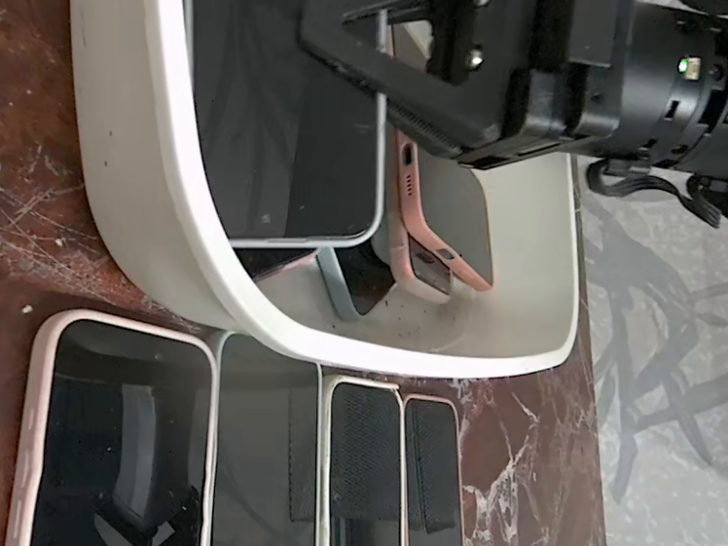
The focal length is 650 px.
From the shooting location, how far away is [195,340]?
250 mm

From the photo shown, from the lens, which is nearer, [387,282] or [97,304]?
[97,304]

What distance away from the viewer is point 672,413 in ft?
2.560

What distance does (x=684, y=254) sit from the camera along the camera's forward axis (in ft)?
2.643

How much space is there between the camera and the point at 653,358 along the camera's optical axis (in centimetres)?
80.0

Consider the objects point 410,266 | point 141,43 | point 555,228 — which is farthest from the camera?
point 555,228

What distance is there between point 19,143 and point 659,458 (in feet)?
2.481

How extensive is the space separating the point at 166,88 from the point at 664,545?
77.3cm

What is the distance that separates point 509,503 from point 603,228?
43.8 centimetres

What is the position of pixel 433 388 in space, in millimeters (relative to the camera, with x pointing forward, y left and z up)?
(441, -42, -72)

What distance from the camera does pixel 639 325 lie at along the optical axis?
81.4 centimetres

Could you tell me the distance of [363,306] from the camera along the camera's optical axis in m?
0.352

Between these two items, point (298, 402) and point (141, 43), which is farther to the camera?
point (298, 402)

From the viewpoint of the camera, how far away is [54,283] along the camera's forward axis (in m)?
0.213

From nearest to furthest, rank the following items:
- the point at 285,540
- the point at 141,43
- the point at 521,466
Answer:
the point at 141,43 → the point at 285,540 → the point at 521,466

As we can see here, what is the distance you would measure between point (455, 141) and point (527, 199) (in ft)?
0.719

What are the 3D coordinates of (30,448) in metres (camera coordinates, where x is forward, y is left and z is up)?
(0.189, 0.104, -0.051)

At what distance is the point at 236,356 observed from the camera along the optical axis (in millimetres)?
271

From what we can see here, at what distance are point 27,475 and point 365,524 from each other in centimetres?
19.0

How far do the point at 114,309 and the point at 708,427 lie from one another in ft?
2.337

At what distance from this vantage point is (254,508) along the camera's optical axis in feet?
0.881

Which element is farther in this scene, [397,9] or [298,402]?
[298,402]

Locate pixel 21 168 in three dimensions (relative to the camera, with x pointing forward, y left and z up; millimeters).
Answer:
(208, 116, 33)
